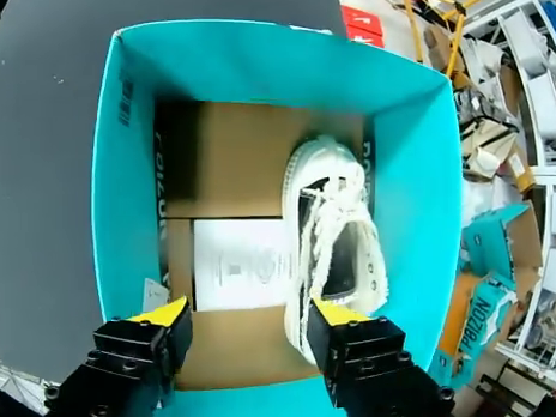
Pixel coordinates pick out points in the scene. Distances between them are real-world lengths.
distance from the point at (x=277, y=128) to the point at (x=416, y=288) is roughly 24.0 cm
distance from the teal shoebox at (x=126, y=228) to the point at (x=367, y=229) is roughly 20.8 cm
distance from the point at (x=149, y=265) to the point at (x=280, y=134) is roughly 20.6 cm
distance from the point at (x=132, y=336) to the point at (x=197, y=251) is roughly 21.7 cm
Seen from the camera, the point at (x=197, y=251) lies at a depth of 28.1 cm.
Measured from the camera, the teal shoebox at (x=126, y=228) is 15.9 cm away.
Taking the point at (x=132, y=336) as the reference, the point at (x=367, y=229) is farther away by 16.4 cm.
